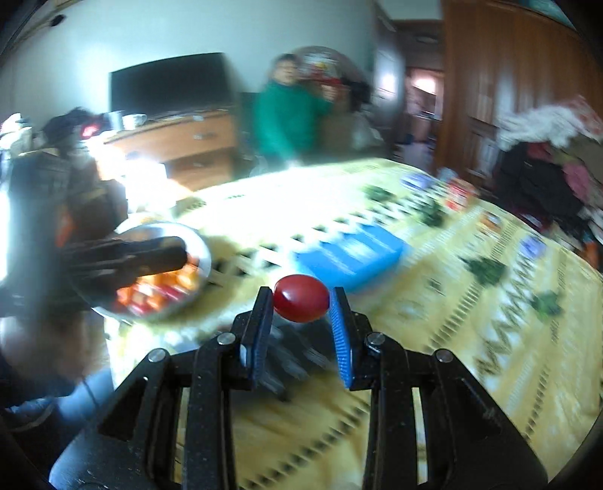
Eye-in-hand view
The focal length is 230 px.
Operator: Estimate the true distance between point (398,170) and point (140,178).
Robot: Estimated: 45.4 inches.
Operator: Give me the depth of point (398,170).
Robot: Close to 42.0 inches.
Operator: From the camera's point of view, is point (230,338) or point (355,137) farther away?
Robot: Probably point (355,137).
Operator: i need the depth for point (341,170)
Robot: Roughly 39.9 inches.
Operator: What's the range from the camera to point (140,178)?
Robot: I'd estimate 26.4 inches.
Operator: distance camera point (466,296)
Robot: About 16.3 inches from the camera.
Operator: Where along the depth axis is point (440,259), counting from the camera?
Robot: I'd estimate 20.8 inches.
